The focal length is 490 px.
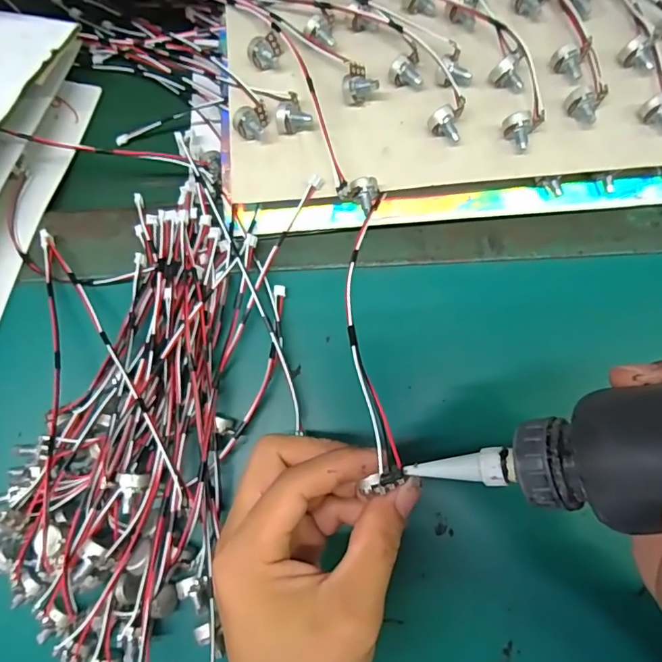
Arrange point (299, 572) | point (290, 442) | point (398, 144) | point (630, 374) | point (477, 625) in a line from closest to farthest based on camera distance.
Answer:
point (630, 374) → point (299, 572) → point (290, 442) → point (477, 625) → point (398, 144)

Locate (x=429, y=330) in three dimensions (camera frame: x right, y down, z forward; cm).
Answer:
(6.1, 0.0, 30.4)

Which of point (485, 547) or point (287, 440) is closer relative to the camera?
point (287, 440)

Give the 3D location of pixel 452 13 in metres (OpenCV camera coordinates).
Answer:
(0.077, -0.199, 0.307)

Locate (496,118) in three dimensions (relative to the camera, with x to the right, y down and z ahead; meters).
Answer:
(0.101, -0.129, 0.298)

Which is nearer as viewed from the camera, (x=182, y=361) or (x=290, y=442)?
(x=290, y=442)

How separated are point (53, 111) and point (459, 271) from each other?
0.309 meters

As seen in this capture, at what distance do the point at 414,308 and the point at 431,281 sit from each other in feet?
0.068

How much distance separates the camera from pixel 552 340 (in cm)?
31.0

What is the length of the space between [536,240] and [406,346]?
0.108 metres

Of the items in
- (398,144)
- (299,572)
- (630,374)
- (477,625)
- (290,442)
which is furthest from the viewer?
(398,144)

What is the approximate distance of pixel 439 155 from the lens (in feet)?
0.960

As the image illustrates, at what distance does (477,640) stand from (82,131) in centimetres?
41.0

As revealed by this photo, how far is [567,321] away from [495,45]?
0.585 ft

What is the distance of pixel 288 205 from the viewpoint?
0.984ft

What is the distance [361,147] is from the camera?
0.296 metres

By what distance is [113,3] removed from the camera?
1.219 ft

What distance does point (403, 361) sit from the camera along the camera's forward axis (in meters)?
0.300

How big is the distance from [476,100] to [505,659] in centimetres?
32.0

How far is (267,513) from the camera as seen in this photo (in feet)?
0.632

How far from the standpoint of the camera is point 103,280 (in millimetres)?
310

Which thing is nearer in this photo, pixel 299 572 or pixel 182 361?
pixel 299 572

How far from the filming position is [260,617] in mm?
184
